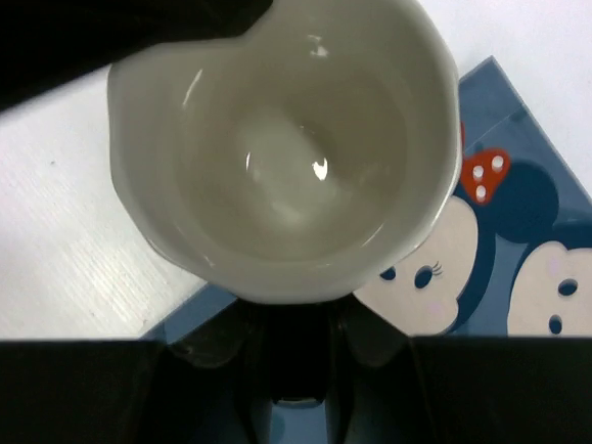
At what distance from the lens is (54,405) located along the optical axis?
0.03 m

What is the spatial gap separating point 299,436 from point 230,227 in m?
0.25

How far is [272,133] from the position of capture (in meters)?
0.12

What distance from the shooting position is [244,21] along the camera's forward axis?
7.8 cm

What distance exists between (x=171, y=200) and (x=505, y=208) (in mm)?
305

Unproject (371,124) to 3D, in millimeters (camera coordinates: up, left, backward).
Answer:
(27, -21, -112)

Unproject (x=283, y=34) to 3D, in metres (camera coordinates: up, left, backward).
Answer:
(0.050, 0.003, -0.106)

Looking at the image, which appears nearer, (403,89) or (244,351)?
(244,351)

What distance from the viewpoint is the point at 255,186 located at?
12.2 cm

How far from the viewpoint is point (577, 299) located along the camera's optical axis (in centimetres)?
33.7

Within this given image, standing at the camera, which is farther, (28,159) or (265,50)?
(28,159)

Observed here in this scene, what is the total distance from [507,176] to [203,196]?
299 millimetres

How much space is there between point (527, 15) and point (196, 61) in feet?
1.14

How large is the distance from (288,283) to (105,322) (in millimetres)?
233

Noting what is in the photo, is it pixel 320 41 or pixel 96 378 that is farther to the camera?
pixel 320 41

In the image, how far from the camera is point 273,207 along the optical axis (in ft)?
0.40

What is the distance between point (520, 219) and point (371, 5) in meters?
0.29

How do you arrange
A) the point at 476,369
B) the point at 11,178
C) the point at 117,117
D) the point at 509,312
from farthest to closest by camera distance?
the point at 509,312 > the point at 11,178 > the point at 117,117 > the point at 476,369

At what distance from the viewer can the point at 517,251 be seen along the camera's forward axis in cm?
33.0

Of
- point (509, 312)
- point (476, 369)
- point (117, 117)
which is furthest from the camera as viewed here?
point (509, 312)

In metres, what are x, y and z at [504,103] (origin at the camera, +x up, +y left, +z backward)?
(0.098, -0.173, -0.330)

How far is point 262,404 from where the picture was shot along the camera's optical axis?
0.09 m

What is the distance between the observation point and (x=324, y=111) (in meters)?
0.12
